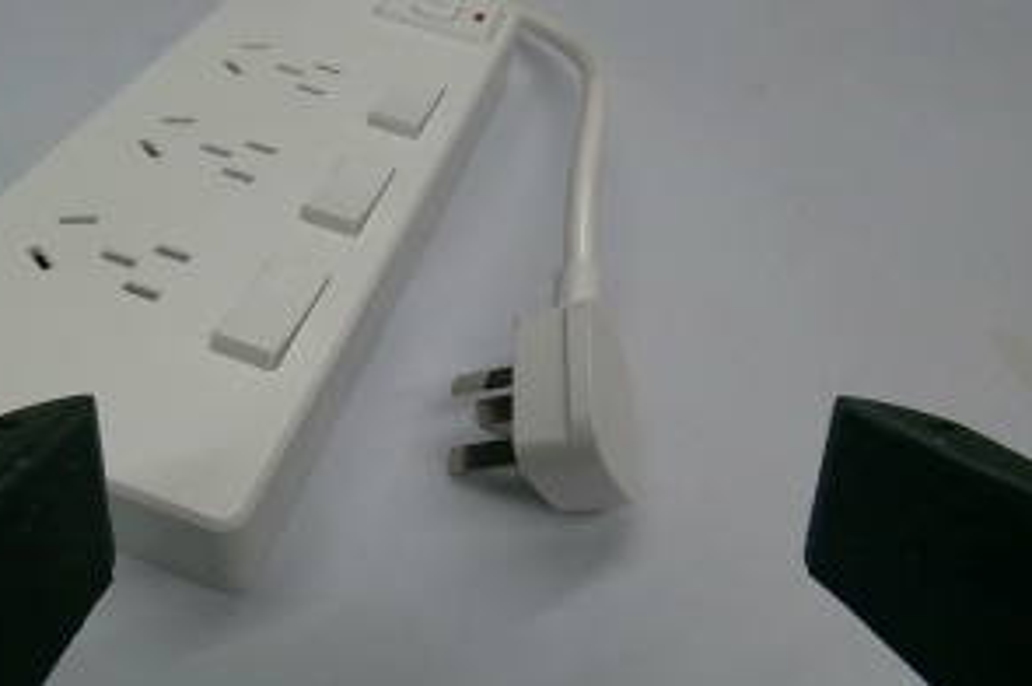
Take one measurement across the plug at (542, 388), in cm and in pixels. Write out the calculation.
Physical size ≈ 3.7 cm
Opposite edges: (542, 309), (542, 495)
Size in pixels = 495 - 309 = 186 px
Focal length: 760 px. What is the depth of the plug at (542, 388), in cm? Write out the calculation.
Distance from the camera = focal length * physical size / size in pixels = 760 * 3.7 / 186 = 15.1 cm
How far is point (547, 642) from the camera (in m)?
0.147
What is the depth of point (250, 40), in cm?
22.0
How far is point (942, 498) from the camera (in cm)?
7.7
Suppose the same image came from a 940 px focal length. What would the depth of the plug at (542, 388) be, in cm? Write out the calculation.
Distance from the camera = focal length * physical size / size in pixels = 940 * 3.7 / 186 = 18.7 cm
